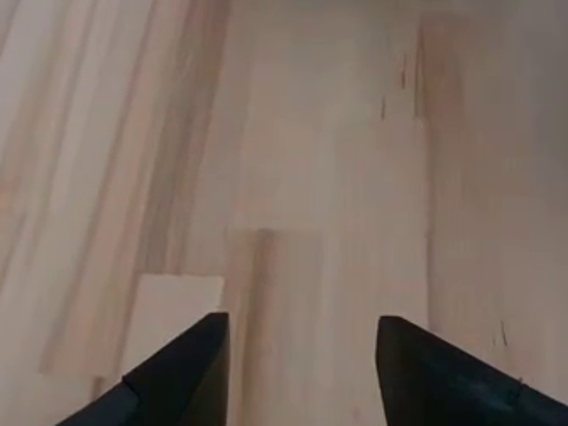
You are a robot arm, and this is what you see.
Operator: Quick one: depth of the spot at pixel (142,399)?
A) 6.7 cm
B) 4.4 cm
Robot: A
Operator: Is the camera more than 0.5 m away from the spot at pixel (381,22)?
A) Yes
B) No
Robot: B
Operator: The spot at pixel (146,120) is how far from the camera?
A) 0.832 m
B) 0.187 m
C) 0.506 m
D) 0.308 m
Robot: D
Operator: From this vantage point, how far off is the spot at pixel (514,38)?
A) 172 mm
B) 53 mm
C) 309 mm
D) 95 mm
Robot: C
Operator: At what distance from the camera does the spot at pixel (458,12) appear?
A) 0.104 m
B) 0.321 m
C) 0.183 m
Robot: B
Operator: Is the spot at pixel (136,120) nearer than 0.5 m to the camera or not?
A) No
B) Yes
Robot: B
